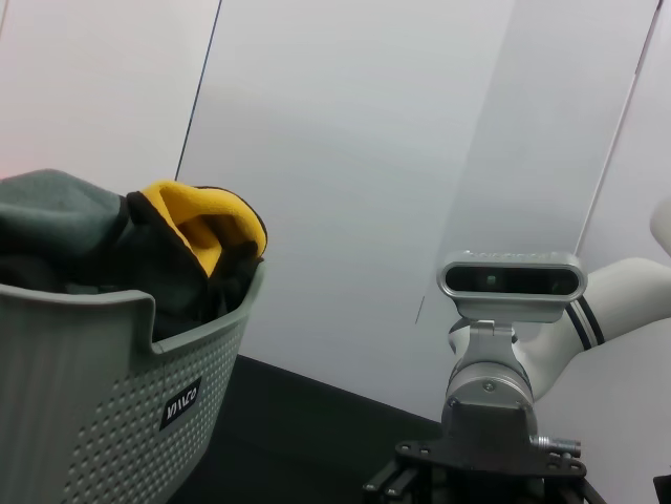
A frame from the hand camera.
1. how far away is the surface at (x=29, y=165) from the camera in this shot
Estimated at 23.7 inches.
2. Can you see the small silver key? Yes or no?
no
3. Locate a pale grey wall with one point.
(x=346, y=189)
4. From the camera, how far is the surface at (x=272, y=103)?
It's 32.7 inches away.
